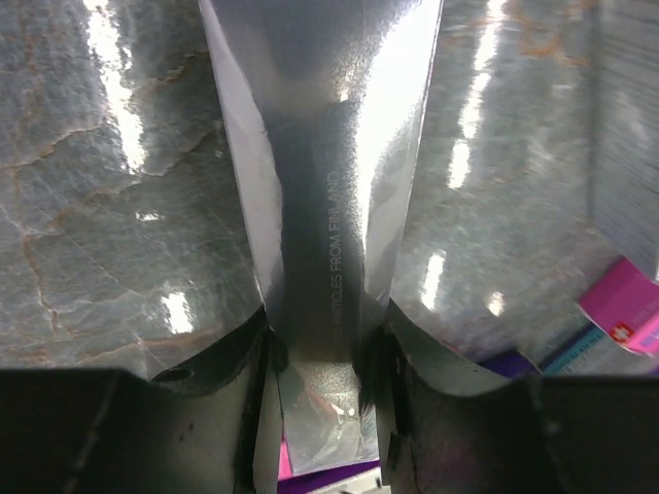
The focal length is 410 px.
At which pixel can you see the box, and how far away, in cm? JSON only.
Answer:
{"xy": [320, 154], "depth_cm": 7.2}

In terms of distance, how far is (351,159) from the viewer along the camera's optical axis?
0.241 feet

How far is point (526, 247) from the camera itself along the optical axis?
20.3 cm

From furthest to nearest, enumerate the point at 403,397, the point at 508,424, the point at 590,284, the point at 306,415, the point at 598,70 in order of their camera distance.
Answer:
the point at 590,284 > the point at 598,70 > the point at 306,415 > the point at 403,397 > the point at 508,424

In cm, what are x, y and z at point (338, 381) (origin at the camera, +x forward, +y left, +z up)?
(11.7, -0.1, -3.8)

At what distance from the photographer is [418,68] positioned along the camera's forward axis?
67 mm

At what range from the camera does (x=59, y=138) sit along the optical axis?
116 mm

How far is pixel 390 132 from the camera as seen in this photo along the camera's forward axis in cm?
7.2

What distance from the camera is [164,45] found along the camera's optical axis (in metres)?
0.110

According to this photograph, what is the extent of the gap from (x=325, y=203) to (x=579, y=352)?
257 mm

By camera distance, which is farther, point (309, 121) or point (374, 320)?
point (374, 320)

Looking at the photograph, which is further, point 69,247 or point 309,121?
point 69,247

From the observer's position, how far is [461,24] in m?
0.129

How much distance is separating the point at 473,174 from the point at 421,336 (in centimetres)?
9.3

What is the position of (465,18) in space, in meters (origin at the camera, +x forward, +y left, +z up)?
(0.128, -0.042, 0.074)

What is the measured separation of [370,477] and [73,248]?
0.181m

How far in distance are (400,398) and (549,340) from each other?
0.775 feet

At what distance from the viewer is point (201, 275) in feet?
0.520
